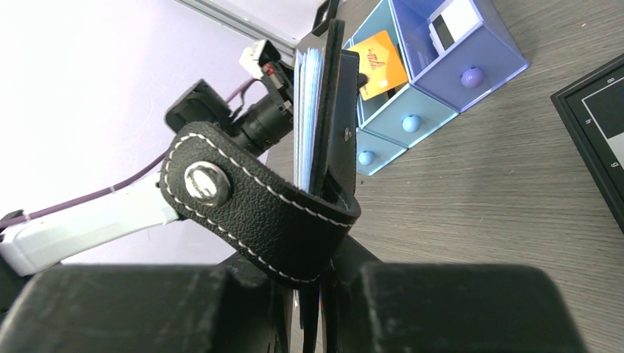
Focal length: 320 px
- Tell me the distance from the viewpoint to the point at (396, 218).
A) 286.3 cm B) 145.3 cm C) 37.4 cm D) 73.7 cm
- C
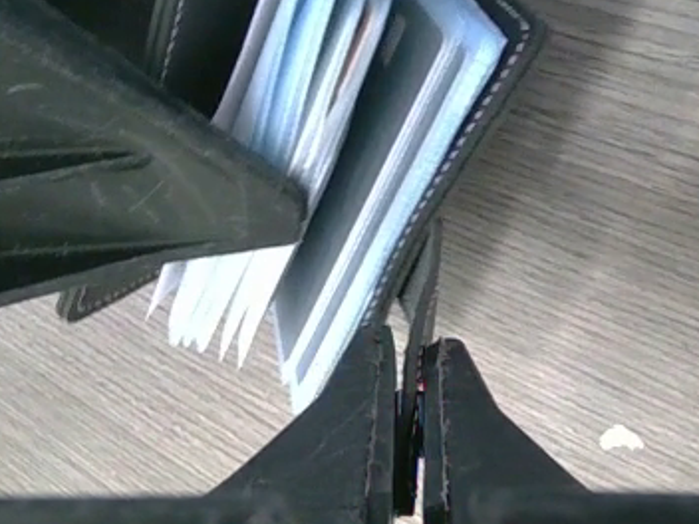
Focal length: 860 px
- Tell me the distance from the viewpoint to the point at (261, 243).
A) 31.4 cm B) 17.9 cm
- B
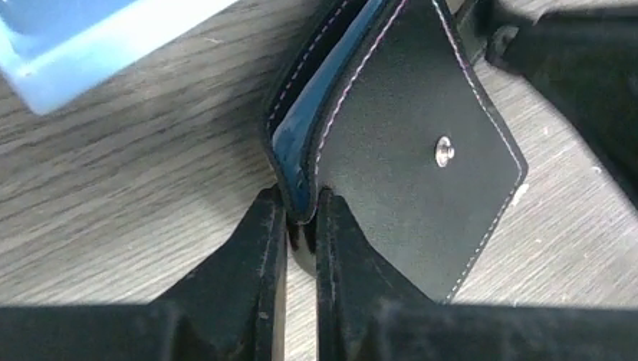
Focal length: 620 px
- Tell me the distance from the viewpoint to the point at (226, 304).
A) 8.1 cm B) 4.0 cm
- A
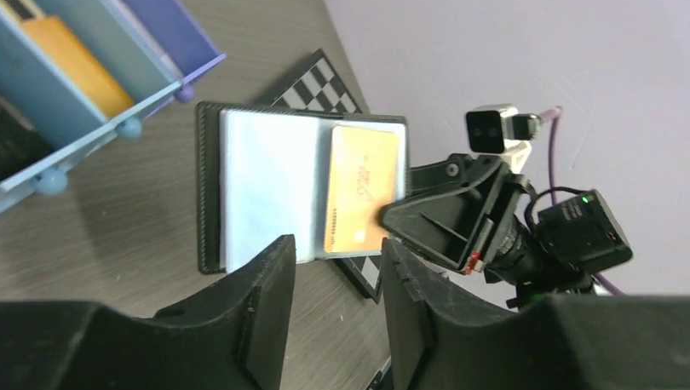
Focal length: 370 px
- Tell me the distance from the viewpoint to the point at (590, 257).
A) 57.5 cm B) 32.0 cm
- B
